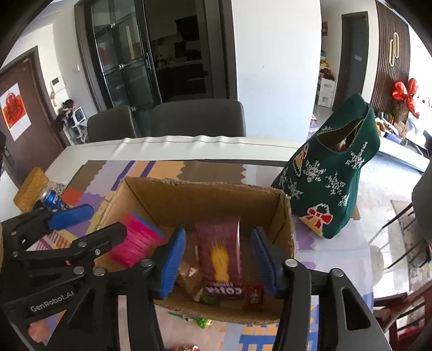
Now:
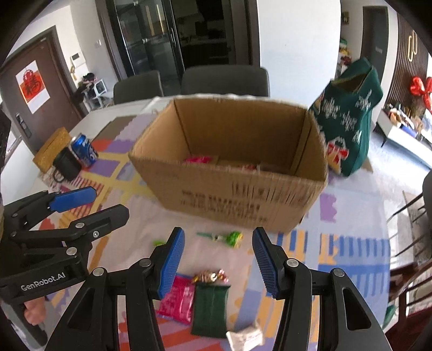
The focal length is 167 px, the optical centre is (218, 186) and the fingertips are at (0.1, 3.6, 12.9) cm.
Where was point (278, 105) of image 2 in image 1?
[245, 189]
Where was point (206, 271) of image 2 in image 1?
[180, 347]
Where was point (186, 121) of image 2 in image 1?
[145, 199]
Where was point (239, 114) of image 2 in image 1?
[200, 197]
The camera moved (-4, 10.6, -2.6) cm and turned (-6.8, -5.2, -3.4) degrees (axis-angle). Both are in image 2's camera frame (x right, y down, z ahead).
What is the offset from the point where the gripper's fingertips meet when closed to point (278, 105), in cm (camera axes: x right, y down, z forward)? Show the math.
Same point in image 1: (245, 189)
Lens distortion: too large to triangulate
Depth ≈ 22.0 cm
Right of the camera ≈ 9.1 cm
Down from the camera ≈ -12.3 cm
Offset = (right, down, depth) − fingertips = (9.1, -12.3, 22.0) − (0.1, 3.6, 12.9) = (9.0, -15.9, 9.1) cm
If I closed now, would that point be between the fingertips? no
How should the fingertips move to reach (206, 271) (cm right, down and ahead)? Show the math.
Same point in image 1: (180, 347)
Lens distortion: too large to triangulate
Depth ≈ 22.9 cm
Right of the camera ≈ -1.8 cm
Down from the camera ≈ 12.9 cm
Offset = (right, down, depth) − fingertips = (-1.8, 12.9, 22.9) − (0.1, 3.6, 12.9) = (-1.9, 9.3, 10.0) cm
If I closed now, would that point be between the fingertips? no
